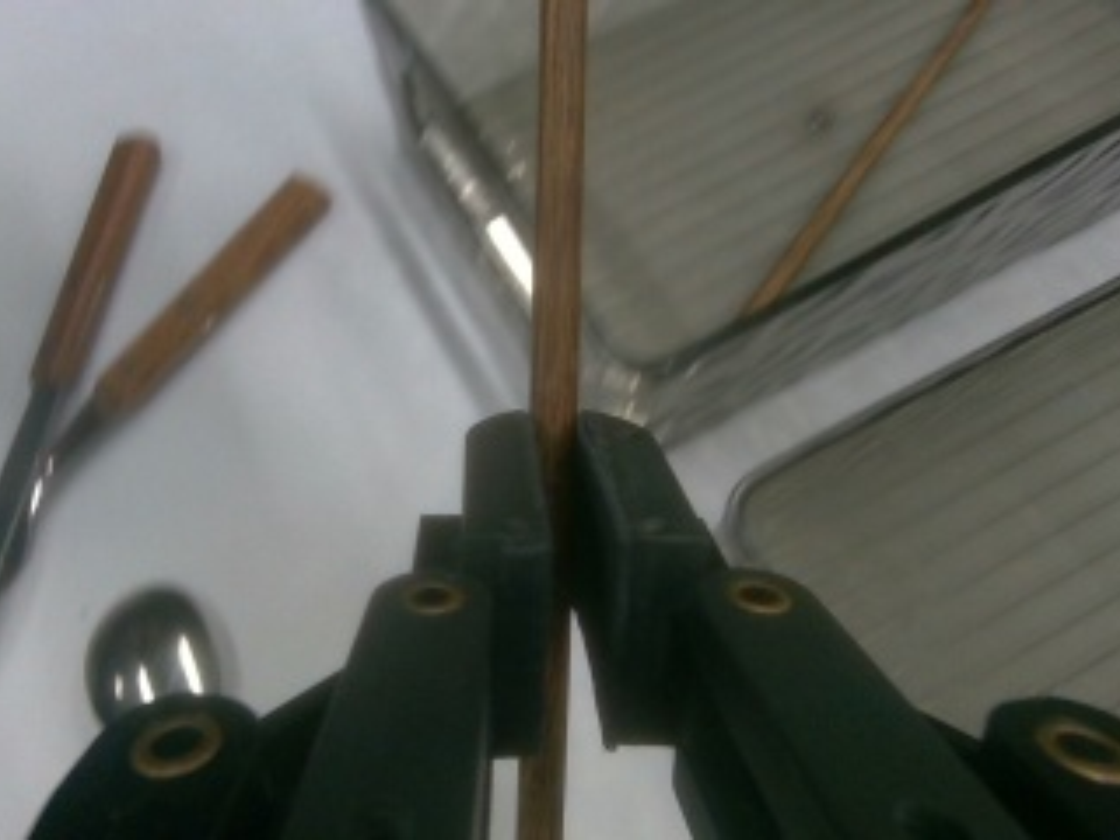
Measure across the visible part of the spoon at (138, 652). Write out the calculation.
Physical span ~ 3.6 cm
Edge pixels: (85, 669), (209, 632)
Span in pixels = sqrt((209 - 85)**2 + (669 - 632)**2) = 129 px
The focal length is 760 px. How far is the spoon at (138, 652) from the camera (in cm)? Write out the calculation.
Distance from the camera = focal length * physical span / span in pixels = 760 * 3.6 / 129 = 21.2 cm
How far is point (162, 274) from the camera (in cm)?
26.0
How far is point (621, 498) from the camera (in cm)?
7.7
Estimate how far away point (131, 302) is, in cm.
25.7
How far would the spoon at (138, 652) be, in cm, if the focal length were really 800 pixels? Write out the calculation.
Distance from the camera = focal length * physical span / span in pixels = 800 * 3.6 / 129 = 22.3 cm
